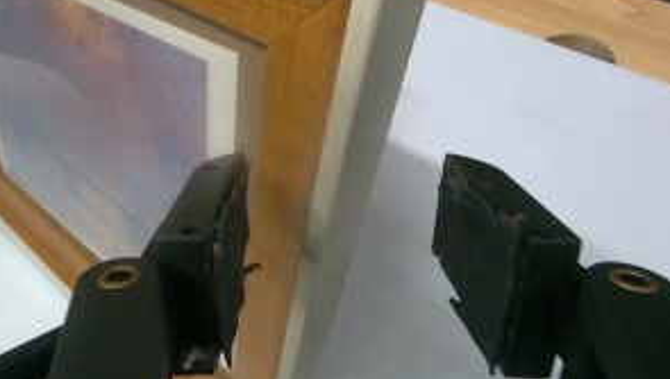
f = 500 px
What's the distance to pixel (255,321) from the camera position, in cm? 14.5 centimeters, roughly.
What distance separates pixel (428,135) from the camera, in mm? Roughly 293 millimeters.
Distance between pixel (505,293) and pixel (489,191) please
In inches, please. roughly 0.7 inches
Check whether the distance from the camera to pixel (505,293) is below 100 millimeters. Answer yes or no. yes
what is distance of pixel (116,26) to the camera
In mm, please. 118 millimeters.
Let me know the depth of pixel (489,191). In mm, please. It's roughly 85 millimeters from the lens.
